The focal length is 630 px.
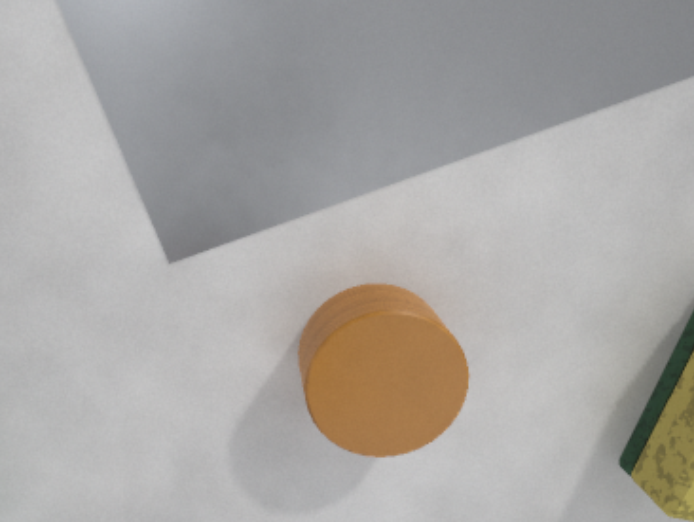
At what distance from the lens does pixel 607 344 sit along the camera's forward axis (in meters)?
0.201

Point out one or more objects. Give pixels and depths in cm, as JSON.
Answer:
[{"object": "cylinder", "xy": [382, 371], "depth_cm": 16.7}]

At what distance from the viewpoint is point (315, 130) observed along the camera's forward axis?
16.9 centimetres

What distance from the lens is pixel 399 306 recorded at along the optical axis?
166 millimetres

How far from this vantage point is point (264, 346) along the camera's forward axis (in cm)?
18.4

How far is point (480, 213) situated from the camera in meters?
0.183

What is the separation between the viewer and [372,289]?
0.178 m
